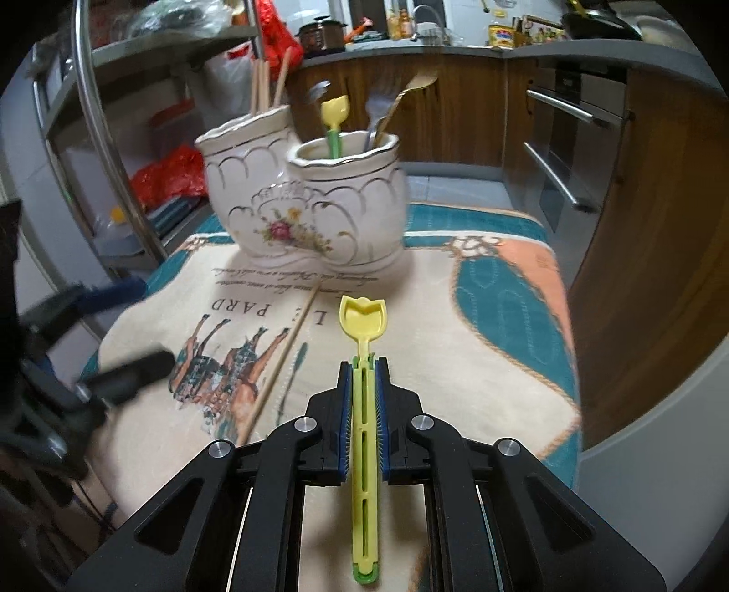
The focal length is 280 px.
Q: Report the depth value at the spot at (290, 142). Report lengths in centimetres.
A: 18.8cm
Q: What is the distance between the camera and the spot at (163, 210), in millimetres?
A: 437mm
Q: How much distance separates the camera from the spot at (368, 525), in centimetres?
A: 8.3cm
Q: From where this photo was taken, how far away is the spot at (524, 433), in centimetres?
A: 12.1cm
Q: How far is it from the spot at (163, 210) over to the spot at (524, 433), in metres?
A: 0.636m
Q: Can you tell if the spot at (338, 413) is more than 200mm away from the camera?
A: nope
